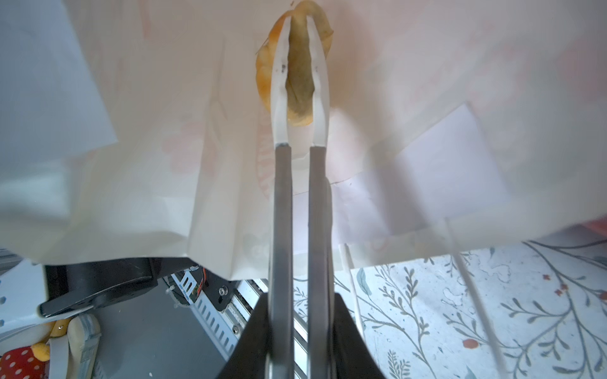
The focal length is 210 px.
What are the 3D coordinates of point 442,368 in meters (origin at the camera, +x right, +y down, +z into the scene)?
(0.119, 0.146, 0.180)

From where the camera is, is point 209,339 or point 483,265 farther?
point 209,339

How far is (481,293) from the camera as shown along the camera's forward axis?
16.9 centimetres

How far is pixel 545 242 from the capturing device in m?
0.153

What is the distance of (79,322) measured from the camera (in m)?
0.463

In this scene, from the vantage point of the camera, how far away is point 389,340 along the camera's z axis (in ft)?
0.655

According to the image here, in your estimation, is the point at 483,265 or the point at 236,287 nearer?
the point at 483,265

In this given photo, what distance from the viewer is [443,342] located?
180 mm

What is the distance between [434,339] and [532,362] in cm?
6.1

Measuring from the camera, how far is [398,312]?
19.7 cm

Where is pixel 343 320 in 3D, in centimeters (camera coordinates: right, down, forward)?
(1.3, 4.1, 6.8)

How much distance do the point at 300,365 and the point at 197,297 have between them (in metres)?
0.176

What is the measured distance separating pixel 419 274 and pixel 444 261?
0.076ft

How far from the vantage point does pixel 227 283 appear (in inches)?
11.20

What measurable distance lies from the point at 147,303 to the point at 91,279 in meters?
0.254

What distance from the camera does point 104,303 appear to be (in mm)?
209

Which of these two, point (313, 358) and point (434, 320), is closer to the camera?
point (313, 358)
